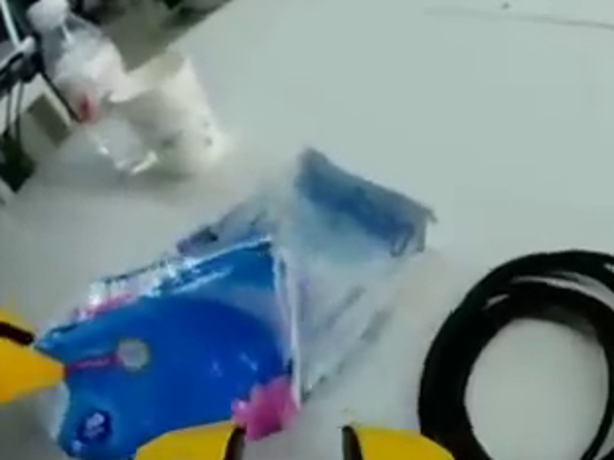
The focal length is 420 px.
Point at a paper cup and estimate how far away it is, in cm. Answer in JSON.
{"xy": [164, 103], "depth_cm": 26.8}
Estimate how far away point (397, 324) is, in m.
0.174
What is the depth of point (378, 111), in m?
0.285
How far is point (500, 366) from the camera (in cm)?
14.3
